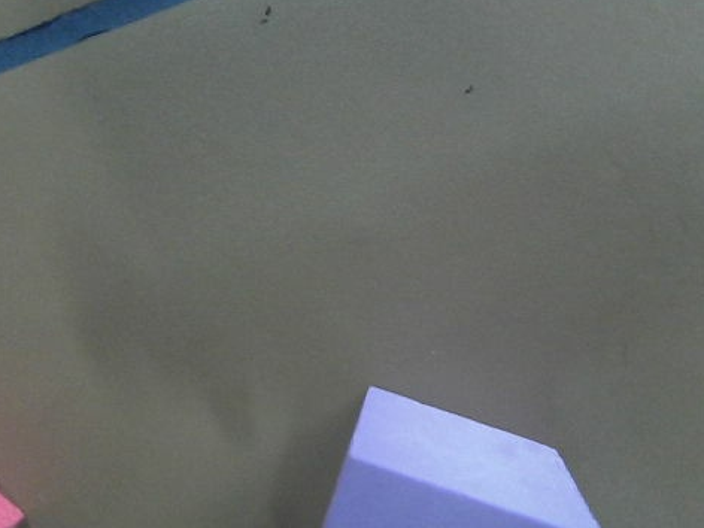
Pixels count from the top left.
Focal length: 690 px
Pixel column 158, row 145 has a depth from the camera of 21.3 centimeters.
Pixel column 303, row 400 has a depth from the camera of 21.5 centimeters.
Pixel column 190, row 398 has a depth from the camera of 21.8 centimeters.
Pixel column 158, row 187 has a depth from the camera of 21.4 centimeters.
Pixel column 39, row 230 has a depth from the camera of 21.9 centimeters.
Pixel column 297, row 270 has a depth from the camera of 21.2 centimeters.
